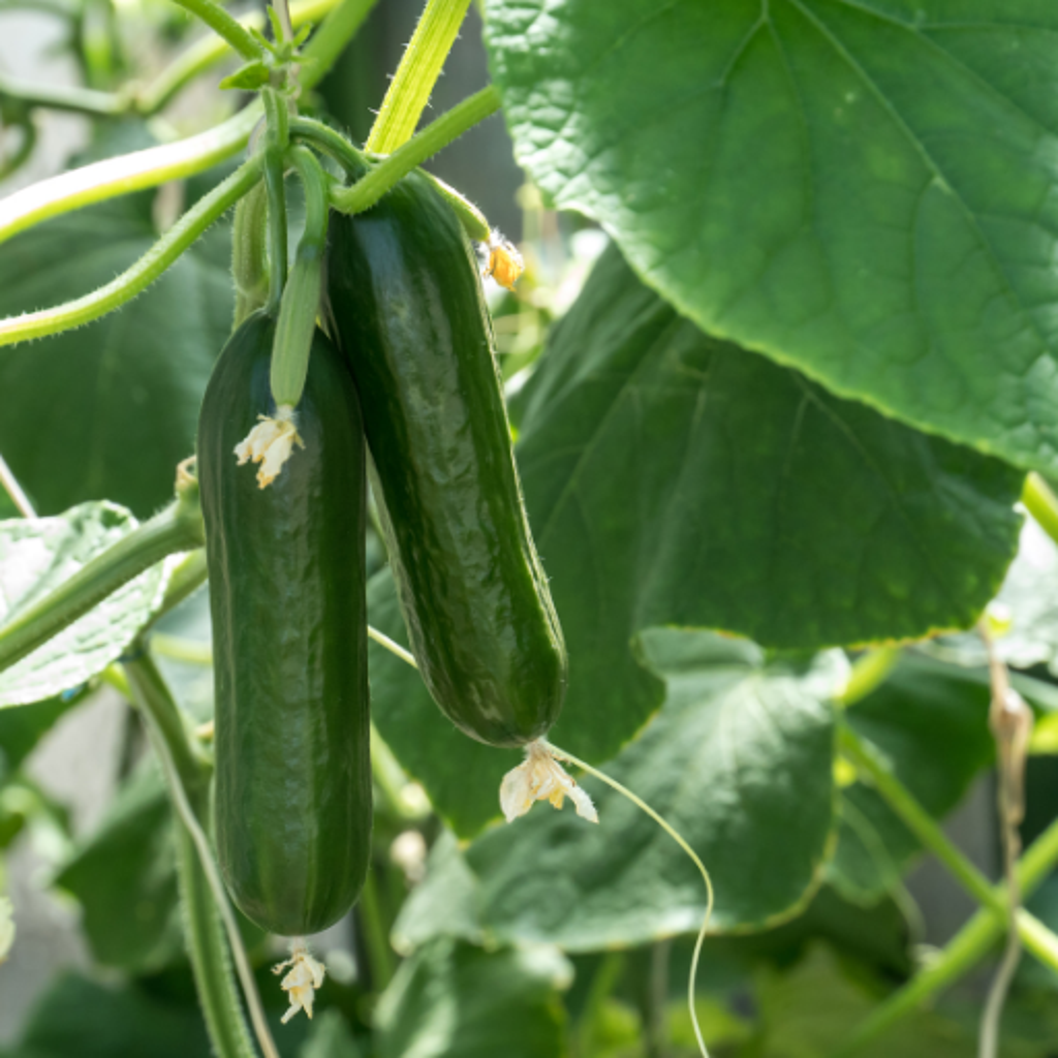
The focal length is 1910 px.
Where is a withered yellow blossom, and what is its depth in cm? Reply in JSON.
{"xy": [542, 786], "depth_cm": 42.6}
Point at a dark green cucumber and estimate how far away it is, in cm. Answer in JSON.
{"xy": [286, 641], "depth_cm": 40.6}
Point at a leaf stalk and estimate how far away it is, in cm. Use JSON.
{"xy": [416, 151], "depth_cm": 42.5}
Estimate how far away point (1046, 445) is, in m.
0.431
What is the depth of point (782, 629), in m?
0.602
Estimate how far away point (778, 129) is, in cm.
44.8
